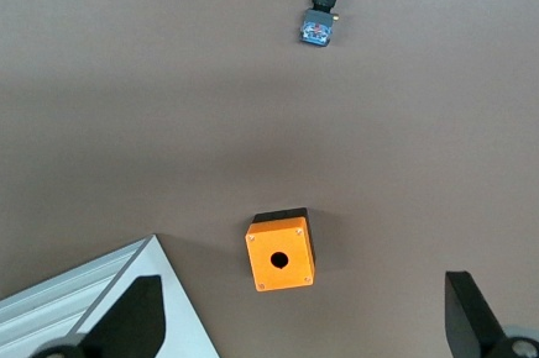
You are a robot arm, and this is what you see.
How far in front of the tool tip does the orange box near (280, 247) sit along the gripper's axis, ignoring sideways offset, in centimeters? 40.6 centimeters.
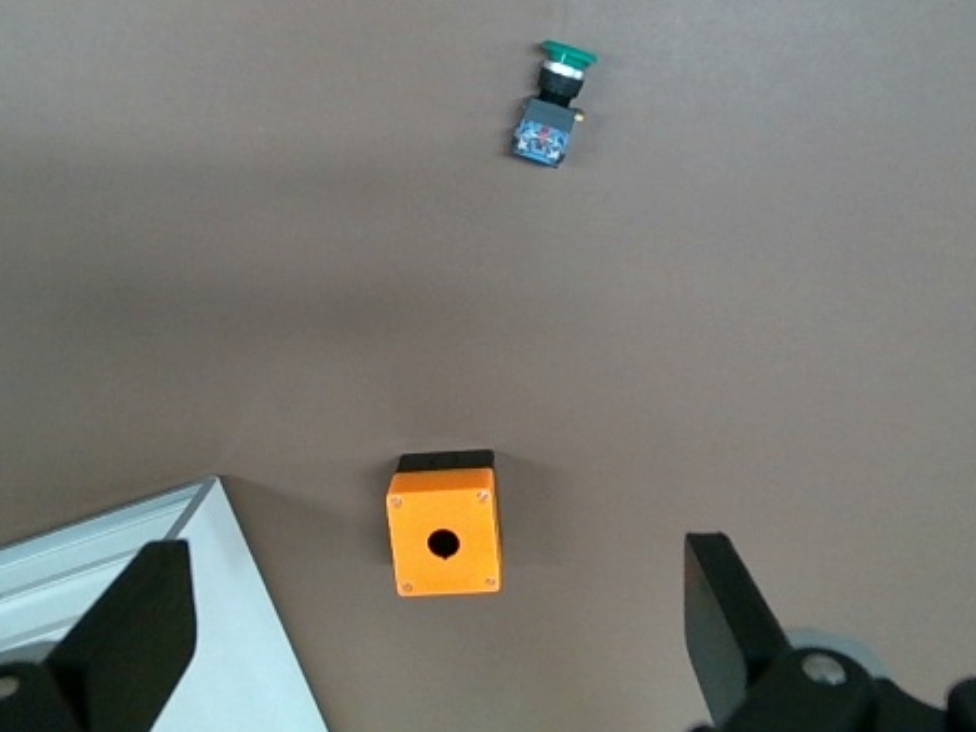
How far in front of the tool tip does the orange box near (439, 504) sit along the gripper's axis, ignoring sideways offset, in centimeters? 38.8 centimeters.
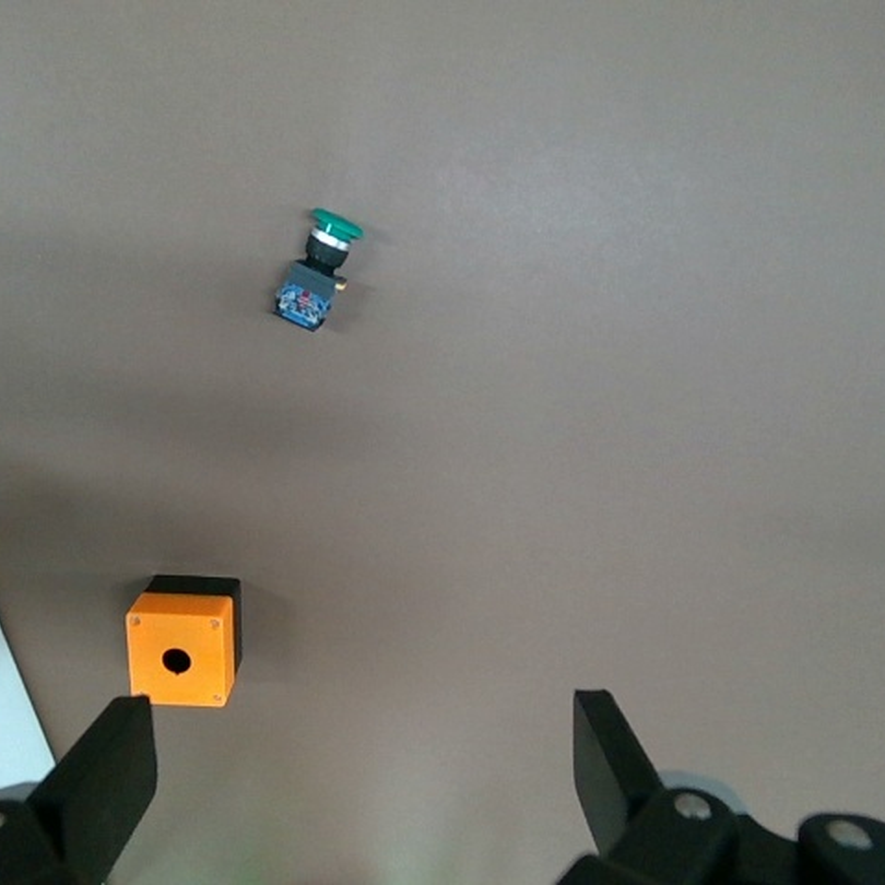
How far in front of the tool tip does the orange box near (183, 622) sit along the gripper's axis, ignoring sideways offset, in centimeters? 35.3 centimeters.
